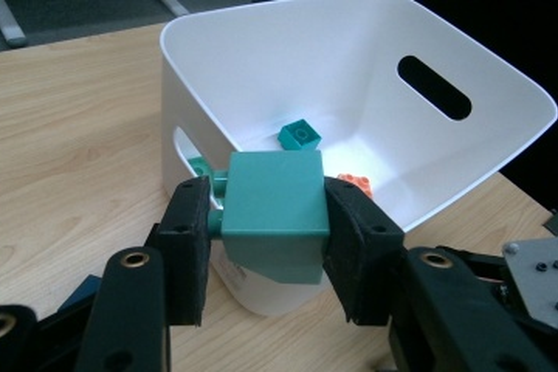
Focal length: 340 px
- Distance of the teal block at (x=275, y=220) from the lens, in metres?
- about 0.093 metres
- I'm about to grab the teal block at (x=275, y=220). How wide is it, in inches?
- about 1.1 inches
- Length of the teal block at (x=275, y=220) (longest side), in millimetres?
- about 42 millimetres
